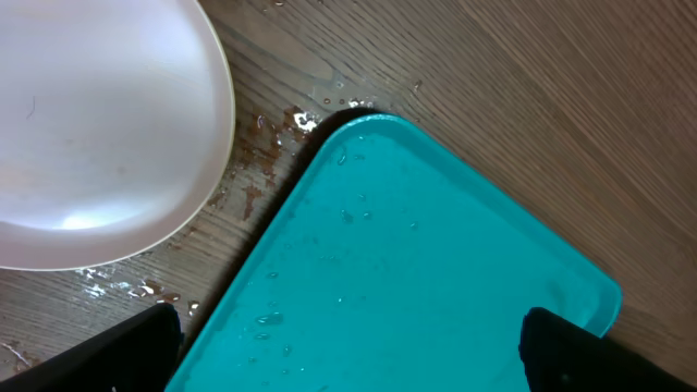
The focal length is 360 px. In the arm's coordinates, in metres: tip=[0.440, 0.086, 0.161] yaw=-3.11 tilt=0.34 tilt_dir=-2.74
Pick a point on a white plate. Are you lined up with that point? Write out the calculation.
White plate: pixel (117, 101)
Where the gripper would land: (273, 169)
Offset right in the picture ≈ -0.087 m
Offset up in the picture ≈ 0.048 m
Picture right, in the arm's axes = (cos(yaw), sin(yaw)) = (cos(-3.11), sin(-3.11)) = (-1.000, -0.032)
Picture up, in the arm's axes = (-sin(yaw), cos(yaw)) = (0.032, -1.000)
Move = offset right × picture right + offset up × picture up = -0.087 × (-1.000, -0.032) + 0.048 × (0.032, -1.000) = (0.089, -0.045) m
Goal = tip + move = (0.440, 0.086) + (0.089, -0.045) = (0.529, 0.041) m
Length of the move = √(0.089² + (-0.045)²) = 0.100 m
Lined up (within 0.02 m)? 0.100 ≥ 0.02, so no
